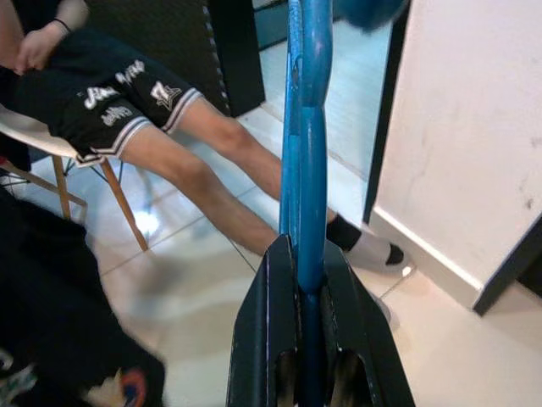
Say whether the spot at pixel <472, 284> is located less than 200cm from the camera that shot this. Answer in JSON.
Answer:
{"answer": true}
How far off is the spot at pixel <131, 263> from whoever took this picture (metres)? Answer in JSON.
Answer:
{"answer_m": 1.148}
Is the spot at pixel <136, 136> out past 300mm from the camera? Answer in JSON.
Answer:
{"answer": true}
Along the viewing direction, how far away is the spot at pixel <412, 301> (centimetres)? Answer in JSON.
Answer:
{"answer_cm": 89.8}
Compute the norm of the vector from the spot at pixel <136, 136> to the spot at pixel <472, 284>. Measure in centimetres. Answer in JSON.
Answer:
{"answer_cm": 87.1}
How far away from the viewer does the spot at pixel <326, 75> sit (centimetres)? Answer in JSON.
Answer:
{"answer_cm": 7.2}
